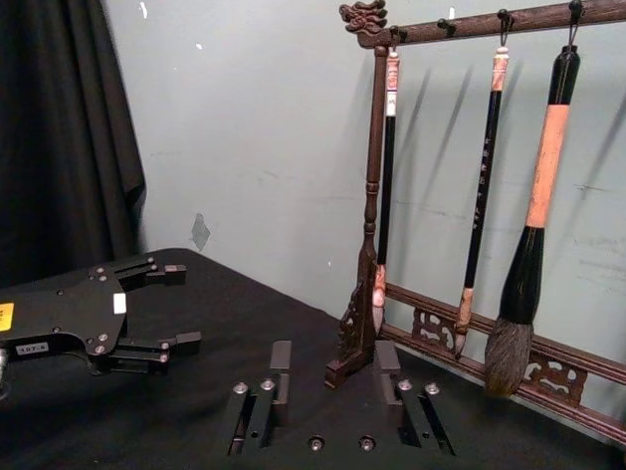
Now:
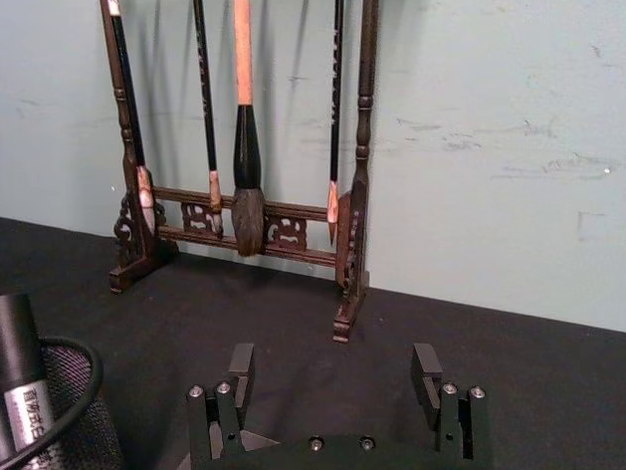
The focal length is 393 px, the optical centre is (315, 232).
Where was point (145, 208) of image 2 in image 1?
[376, 307]
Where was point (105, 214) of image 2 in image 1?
[316, 283]
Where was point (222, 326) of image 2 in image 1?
out of view
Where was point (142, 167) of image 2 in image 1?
[383, 266]
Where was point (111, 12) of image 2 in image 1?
[388, 113]
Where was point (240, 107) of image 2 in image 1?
[528, 228]
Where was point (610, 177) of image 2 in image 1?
out of view
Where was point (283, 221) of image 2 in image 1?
[550, 363]
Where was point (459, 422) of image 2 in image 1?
on the gripper
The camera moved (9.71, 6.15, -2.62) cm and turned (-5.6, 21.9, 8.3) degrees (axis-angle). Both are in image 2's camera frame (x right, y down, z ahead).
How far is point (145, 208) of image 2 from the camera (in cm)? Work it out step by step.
Match in image 1: (376, 307)
Lens distortion: small
With the camera's turn undone = (376, 307) rotated by (5.6, -21.9, -8.3) degrees = (232, 269)
Disparity in x = 232 - 145 = 87 px
Pixels from centre = 232 - 315 = -83 px
Depth = (focal length * move right - pixels from centre * move ahead) / disparity = (393 * 9.71 - (-83) * (-2.62)) / 87 = (3816.03 - 217.46) / 87 = 3598.57 / 87 = 41.4 cm
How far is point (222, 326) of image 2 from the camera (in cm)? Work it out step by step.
Match in image 1: out of view, so can't triangulate
Depth by eye ≈ 37.0 cm
